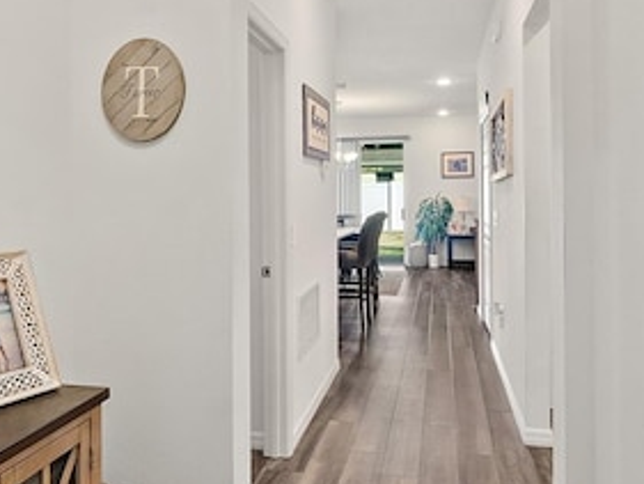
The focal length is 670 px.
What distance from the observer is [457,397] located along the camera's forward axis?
14.8 feet

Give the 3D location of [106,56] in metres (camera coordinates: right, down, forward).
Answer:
(-0.75, -0.65, 2.28)

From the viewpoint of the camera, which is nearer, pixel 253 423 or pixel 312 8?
pixel 253 423

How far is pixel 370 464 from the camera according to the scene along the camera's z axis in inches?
132

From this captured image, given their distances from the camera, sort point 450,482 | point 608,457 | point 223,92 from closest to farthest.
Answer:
point 608,457
point 223,92
point 450,482

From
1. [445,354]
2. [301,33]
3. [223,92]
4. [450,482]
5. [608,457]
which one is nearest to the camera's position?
[608,457]

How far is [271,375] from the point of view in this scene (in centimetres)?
347

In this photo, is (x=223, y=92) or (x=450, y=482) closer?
(x=223, y=92)

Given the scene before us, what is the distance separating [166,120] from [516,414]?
286 centimetres

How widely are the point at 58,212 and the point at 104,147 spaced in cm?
27

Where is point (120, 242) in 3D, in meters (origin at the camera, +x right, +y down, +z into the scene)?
(-0.70, 0.00, 2.29)

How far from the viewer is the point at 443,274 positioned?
11.4 metres

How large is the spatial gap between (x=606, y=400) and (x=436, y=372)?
3323mm

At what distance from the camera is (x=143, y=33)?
2250mm

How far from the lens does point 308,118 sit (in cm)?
405

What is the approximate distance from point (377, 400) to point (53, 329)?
2661mm

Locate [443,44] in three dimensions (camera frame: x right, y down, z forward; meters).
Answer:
(1.21, -1.98, 6.74)

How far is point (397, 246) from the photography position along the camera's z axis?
525 inches

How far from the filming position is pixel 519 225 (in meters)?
4.09

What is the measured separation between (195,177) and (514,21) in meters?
2.59

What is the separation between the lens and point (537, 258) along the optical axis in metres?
3.70

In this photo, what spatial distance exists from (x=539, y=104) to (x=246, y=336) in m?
2.21
